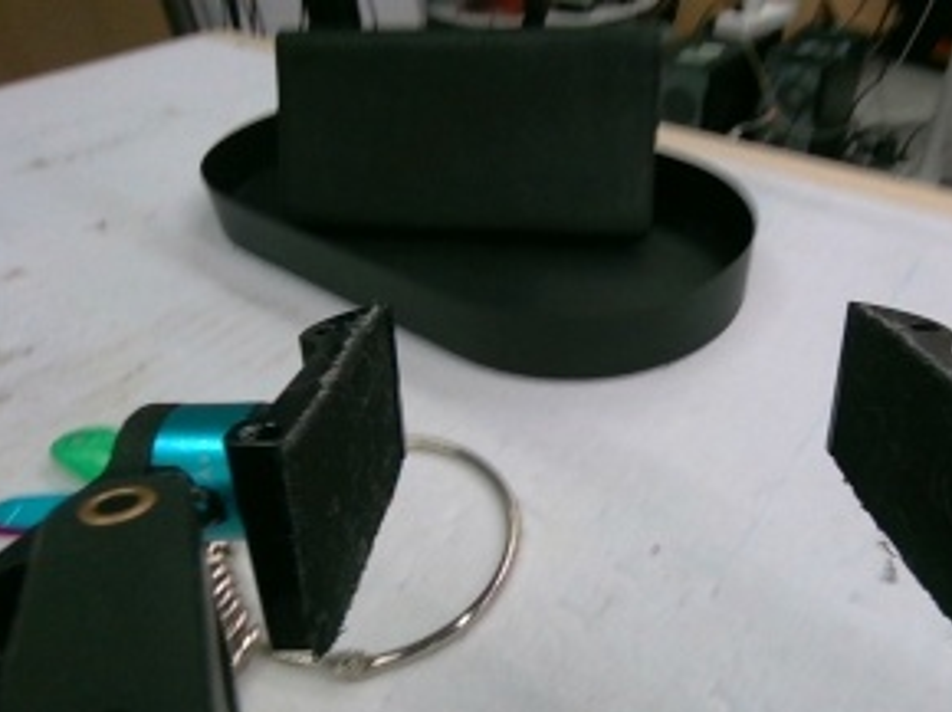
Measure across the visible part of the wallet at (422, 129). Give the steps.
Physical span ≈ 18.3 cm
Endpoints: (280, 129), (654, 129)
Span in pixels = 654 - 280 = 374 px
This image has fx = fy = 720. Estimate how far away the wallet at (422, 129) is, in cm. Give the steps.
Distance from the camera = focal length · physical span / span in pixels = 720 · 18.3 / 374 = 35.2 cm
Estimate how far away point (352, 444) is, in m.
0.090
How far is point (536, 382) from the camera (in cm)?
26.8
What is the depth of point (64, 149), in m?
0.464
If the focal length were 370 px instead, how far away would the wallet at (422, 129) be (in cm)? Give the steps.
Distance from the camera = focal length · physical span / span in pixels = 370 · 18.3 / 374 = 18.1 cm
